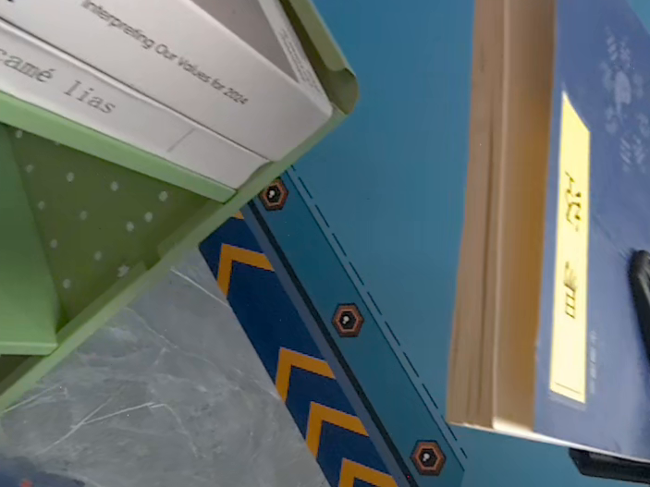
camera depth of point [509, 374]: 17.9cm
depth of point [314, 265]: 85.6cm
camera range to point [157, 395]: 62.3cm
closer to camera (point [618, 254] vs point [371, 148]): point [618, 254]
